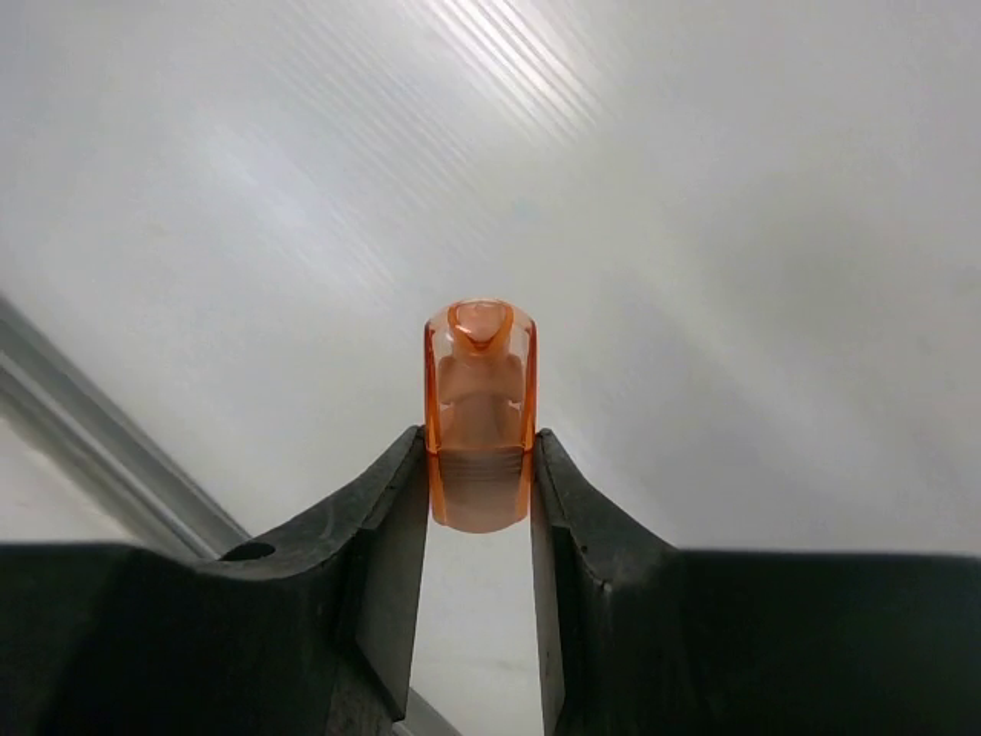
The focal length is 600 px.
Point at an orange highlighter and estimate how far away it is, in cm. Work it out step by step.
Pixel: (482, 341)
Endpoints: (425, 416), (534, 416)
Size in the image = 534 - 425 = 109 px
True size ~ 2.3 cm
Distance from the camera = focal length * true size / size in the image = 600 * 2.3 / 109 = 12.7 cm
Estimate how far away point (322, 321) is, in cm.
31.5
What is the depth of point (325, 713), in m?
0.07
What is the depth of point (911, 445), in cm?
26.9
